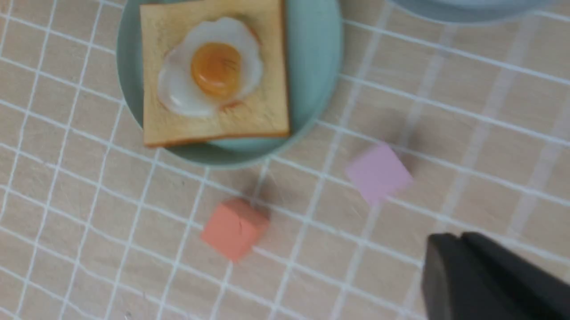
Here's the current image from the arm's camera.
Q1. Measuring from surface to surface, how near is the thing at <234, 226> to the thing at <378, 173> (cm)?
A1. 7.7

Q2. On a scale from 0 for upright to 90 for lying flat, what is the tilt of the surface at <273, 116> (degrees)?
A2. 86

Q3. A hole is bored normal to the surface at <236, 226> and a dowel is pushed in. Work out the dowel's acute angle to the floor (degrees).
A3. 90

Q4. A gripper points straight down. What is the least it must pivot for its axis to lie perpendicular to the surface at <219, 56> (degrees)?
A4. 16

